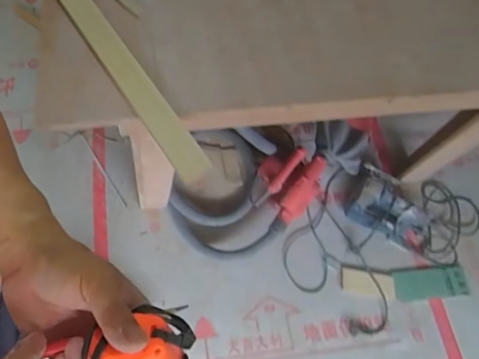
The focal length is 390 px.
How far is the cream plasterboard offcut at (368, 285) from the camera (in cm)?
129.1
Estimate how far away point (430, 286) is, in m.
1.291
